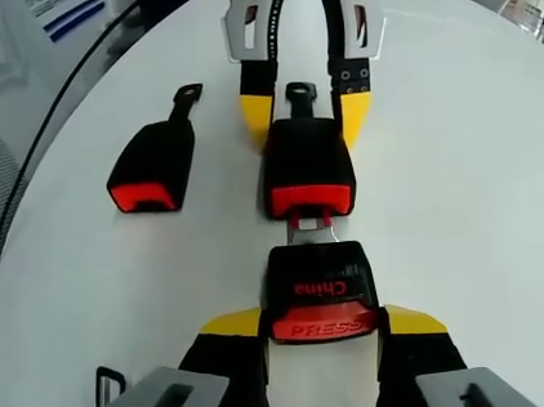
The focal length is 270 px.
Guess how far point 335,198 is from the lens. Report lengths in centimeters. Answer in a sentence.
The range from the camera to point 335,198 is 14.8 cm.
Guess how far point 326,359 is from the lens. Report lengths in centimeters. Answer in a sentence.
The range from the camera to point 326,359 is 11.5 cm.
Guess how far point 391,280 is from the lens. Report lengths in centimeters. Answer in a sentence.
The range from the camera to point 391,280 is 13.6 cm.
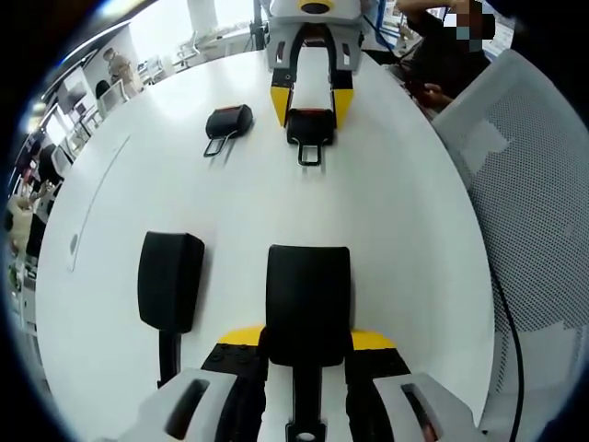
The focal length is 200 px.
Guess how far point 386,121 is from the lens. Report lengths in centimeters. Answer in a sentence.
The range from the camera to point 386,121 is 21.1 cm.
Guess how far point 240,102 is from the lens. Report lengths in centimeters. Answer in a sentence.
The range from the camera to point 240,102 is 23.7 cm.
Guess how far point 266,332 is from the lens. Report lengths in centimeters. Answer in a sentence.
The range from the camera to point 266,332 is 9.6 cm.
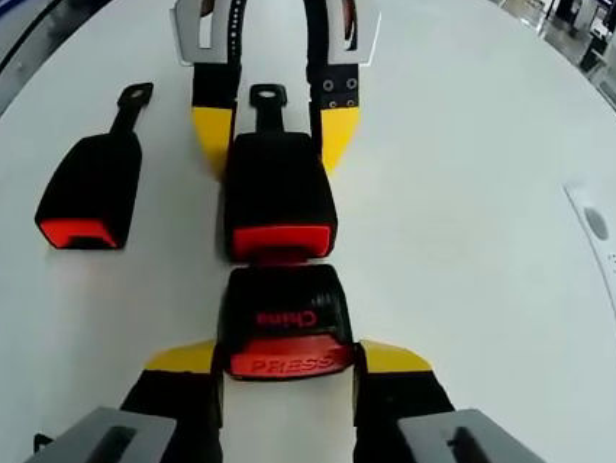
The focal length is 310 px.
Guess how far point 400,318 is from the lens. Report lengths in centimeters. Answer in a sentence.
The range from the camera to point 400,318 is 14.8 cm.
Guess how far point 122,60 is from the lens. Report lengths in centimeters. Answer in a sentence.
The range from the camera to point 122,60 is 25.2 cm.
Guess how far point 538,157 is from the lens. Report lengths in centimeters. Answer in a sentence.
The range from the camera to point 538,157 is 25.0 cm.
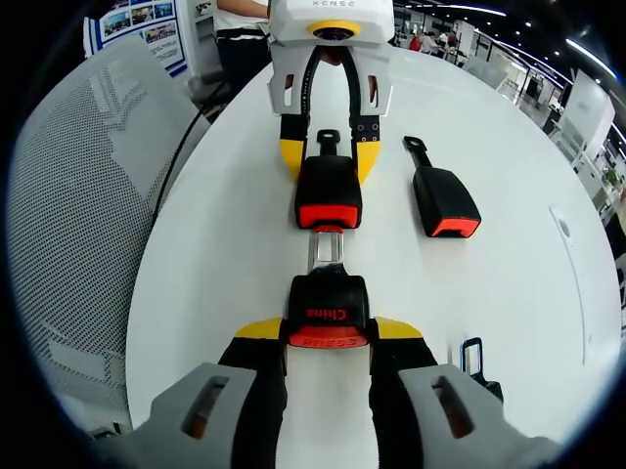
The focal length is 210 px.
Guess how far point 186,165 is from the lens. Report lengths in centimeters. Answer in a sentence.
The range from the camera to point 186,165 is 23.0 cm.
Guess how far point 492,273 is from the lens. Report lengths in centimeters. Answer in a sentence.
The range from the camera to point 492,273 is 14.5 cm.
Guess how far point 384,300 is from the lens. Report lengths in centimeters. Answer in a sentence.
The range from the camera to point 384,300 is 14.0 cm.
